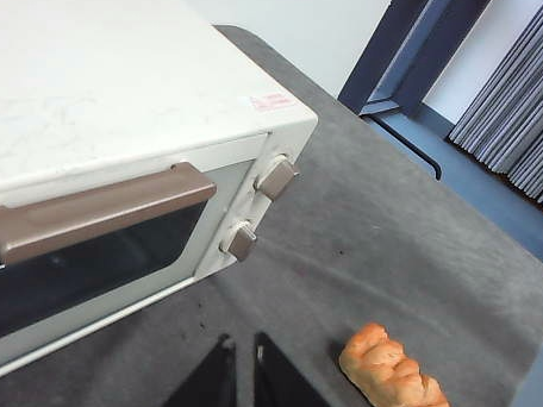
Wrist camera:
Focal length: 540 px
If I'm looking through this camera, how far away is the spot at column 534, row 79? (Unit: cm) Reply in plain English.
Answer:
About 295 centimetres.
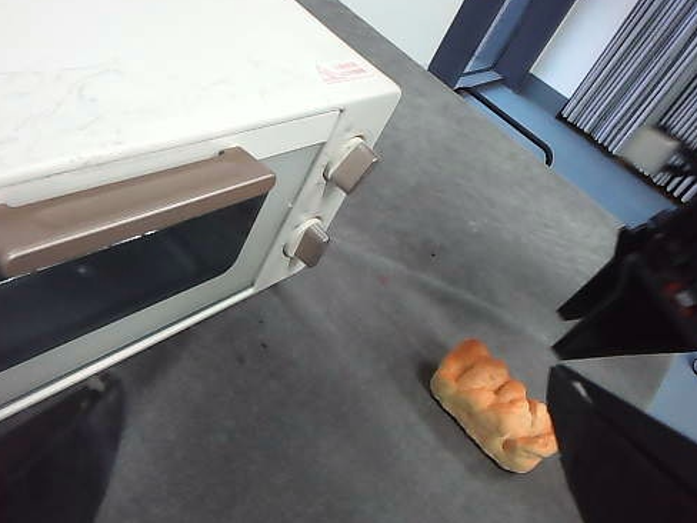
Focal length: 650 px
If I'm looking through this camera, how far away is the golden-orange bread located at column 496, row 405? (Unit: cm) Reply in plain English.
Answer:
About 48 centimetres.
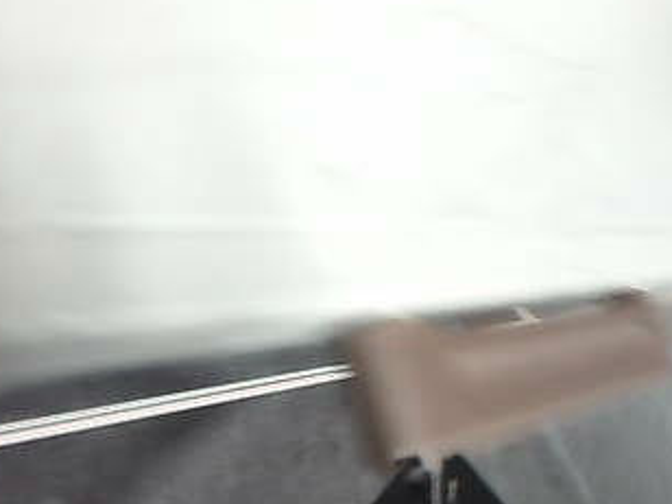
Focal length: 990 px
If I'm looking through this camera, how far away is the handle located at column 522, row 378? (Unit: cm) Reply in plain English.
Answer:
About 20 centimetres.
